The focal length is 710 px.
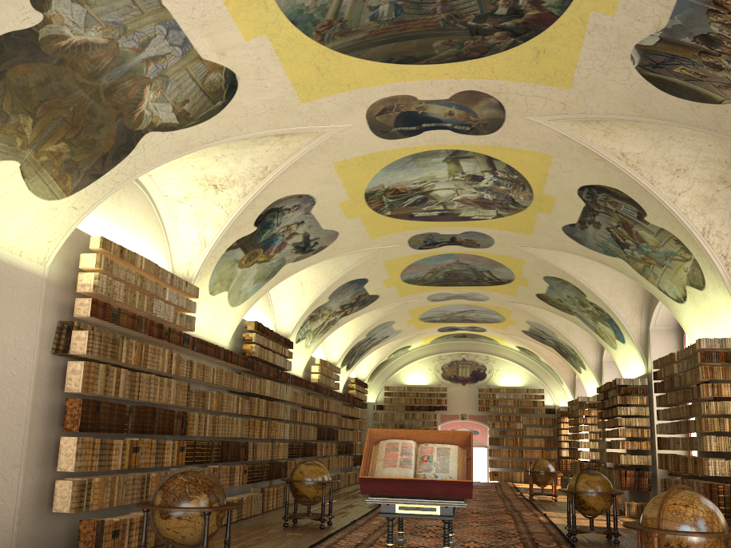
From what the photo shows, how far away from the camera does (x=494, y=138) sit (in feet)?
43.7

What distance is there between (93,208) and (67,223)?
1.57 ft

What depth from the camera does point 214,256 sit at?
49.0 feet

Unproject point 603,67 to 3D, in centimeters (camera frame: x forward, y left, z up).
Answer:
(1013, -335, 291)

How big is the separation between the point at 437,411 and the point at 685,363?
82.4 ft

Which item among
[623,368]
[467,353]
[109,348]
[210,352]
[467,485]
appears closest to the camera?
[467,485]

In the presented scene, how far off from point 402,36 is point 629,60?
10.3 ft

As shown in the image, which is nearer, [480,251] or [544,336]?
[480,251]

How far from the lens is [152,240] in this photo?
13.9m

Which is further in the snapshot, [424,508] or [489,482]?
[489,482]

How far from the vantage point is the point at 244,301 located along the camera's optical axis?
17.7m

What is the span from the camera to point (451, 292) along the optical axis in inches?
1065

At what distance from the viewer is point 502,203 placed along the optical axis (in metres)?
16.7

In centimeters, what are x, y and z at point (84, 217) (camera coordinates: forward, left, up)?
(1069, 426, 85)

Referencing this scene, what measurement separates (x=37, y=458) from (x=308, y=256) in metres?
9.52

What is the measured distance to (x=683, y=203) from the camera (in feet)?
42.4

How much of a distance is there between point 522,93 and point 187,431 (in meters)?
8.87

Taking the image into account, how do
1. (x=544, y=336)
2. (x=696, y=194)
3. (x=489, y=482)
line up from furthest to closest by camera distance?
(x=489, y=482) > (x=544, y=336) > (x=696, y=194)

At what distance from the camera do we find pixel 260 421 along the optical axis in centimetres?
1850

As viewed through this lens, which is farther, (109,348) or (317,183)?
(317,183)

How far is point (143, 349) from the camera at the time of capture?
1212 centimetres

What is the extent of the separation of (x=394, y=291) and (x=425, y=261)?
136 inches

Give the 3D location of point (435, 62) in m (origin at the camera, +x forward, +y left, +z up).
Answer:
(10.90, -1.07, 3.21)
